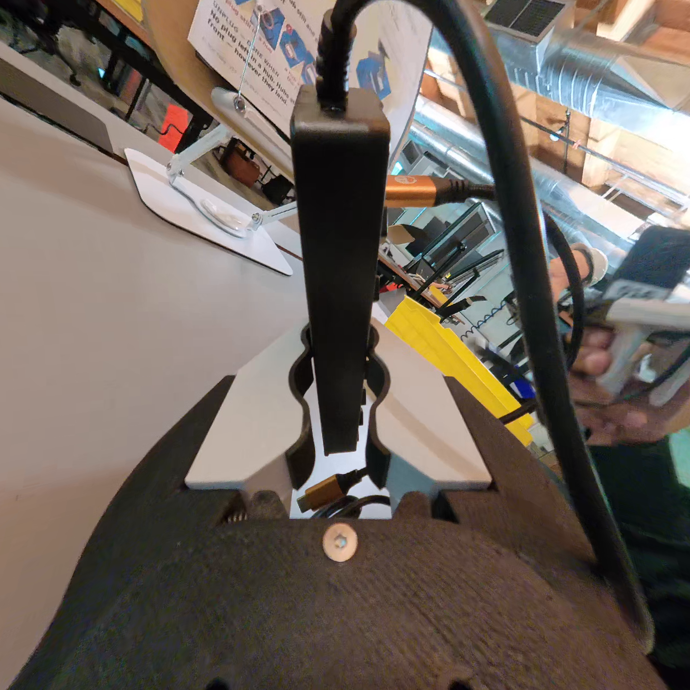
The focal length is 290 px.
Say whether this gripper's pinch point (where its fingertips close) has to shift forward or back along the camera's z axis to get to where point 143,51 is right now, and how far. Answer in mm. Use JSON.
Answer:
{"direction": "forward", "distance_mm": 1056}

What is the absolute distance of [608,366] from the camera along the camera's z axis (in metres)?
0.208

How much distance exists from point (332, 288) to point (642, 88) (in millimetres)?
3236

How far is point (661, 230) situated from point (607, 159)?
4290 mm

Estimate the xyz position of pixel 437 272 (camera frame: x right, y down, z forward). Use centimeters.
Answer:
(44.5, -34.5, 138.5)

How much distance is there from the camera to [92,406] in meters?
0.142

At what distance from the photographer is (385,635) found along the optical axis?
1.59 inches

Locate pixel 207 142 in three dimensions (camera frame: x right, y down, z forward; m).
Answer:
(-0.157, -0.230, 0.330)

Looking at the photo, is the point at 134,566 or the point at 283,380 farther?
the point at 283,380

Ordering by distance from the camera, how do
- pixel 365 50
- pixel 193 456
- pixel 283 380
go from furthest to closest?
1. pixel 365 50
2. pixel 283 380
3. pixel 193 456

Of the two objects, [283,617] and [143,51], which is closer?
[283,617]

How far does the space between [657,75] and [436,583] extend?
10.874ft

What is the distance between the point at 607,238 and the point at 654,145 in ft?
3.693

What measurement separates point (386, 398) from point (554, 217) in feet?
19.486

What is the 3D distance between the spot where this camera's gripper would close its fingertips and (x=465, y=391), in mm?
80

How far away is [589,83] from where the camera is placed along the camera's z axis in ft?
7.096

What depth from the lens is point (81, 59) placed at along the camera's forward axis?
278.4cm

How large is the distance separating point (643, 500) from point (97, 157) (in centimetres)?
63.7

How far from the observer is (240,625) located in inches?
1.63

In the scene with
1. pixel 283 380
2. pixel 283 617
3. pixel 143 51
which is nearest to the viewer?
pixel 283 617

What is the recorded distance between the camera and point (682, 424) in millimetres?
2000

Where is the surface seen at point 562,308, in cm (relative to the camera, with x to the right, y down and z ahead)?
(55.9, -9.5, 74.4)

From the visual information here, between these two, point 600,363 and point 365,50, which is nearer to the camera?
point 600,363

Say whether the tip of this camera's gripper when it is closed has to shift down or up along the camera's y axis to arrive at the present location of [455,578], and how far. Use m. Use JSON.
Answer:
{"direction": "down", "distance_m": 0.051}

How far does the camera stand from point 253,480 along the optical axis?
64 mm

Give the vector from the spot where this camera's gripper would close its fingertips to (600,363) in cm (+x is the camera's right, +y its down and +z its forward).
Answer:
(18.6, 2.8, 5.8)

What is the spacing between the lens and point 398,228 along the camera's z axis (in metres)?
2.726
